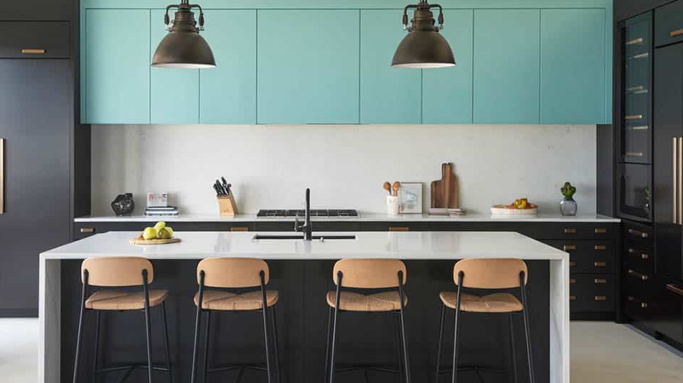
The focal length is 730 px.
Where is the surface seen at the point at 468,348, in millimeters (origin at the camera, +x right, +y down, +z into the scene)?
(724, 898, 4193)

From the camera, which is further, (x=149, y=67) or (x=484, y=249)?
(x=149, y=67)

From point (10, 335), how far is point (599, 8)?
5645 millimetres

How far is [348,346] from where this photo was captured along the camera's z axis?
13.7 ft

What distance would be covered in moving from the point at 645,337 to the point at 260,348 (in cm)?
335

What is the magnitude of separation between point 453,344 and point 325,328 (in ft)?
2.37

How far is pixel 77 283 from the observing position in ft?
13.6

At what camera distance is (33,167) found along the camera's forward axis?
620cm

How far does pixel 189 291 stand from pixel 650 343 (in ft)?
11.9

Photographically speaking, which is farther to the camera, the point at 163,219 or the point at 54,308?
the point at 163,219

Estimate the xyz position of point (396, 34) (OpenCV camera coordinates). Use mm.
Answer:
(478, -1372, 6412)

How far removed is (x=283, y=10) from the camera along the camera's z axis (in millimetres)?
6413

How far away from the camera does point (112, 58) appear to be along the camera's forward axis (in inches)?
250

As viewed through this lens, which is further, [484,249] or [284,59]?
[284,59]

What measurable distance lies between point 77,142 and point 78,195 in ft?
1.53

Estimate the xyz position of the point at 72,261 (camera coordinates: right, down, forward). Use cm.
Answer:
(-155, 40, 413)

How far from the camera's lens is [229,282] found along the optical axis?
368 cm

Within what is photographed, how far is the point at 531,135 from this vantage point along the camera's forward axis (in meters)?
6.93

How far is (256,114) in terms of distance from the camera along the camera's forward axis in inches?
253

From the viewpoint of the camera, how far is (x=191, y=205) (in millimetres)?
6834

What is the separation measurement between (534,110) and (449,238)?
2423mm
